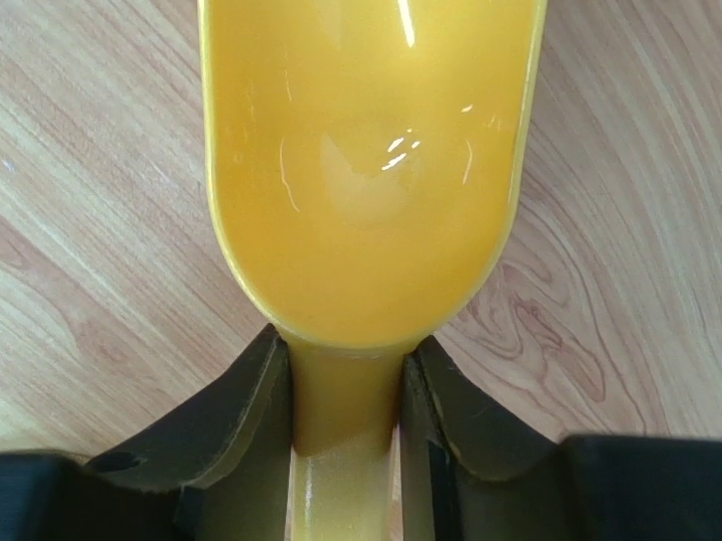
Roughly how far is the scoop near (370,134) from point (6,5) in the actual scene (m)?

0.09 m

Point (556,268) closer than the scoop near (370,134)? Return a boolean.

false

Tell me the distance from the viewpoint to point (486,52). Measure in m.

0.12 m

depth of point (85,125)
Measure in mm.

160 mm

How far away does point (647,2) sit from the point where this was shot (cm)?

15 cm

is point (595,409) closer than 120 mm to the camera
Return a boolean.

false

